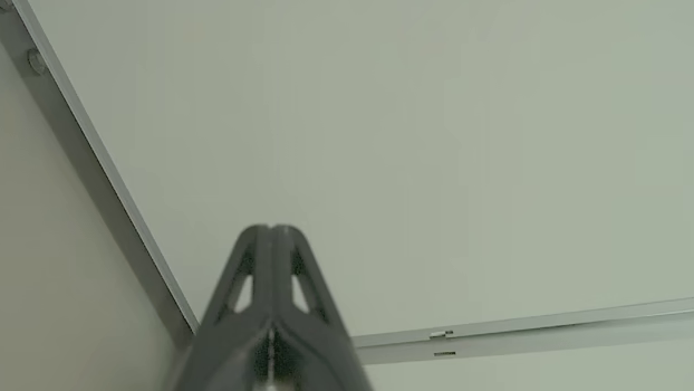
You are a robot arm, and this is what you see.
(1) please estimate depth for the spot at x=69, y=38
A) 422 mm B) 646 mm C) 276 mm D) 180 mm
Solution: B
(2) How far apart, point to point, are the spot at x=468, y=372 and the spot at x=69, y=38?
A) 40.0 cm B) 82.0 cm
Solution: B
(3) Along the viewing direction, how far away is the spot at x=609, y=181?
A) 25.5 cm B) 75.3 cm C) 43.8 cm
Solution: B
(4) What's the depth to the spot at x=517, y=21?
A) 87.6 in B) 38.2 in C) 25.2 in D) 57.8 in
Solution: C
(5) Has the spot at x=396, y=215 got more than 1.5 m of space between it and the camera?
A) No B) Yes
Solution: A
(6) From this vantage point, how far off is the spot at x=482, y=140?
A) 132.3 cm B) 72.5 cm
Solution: B
